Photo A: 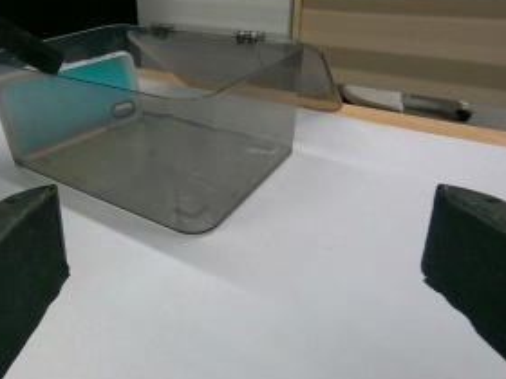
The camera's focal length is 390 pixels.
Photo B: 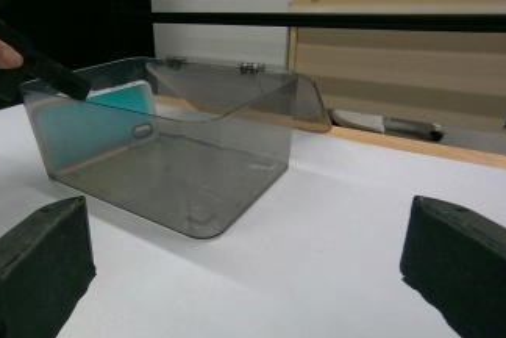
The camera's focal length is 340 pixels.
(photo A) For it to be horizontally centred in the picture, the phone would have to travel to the right.
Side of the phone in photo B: left.
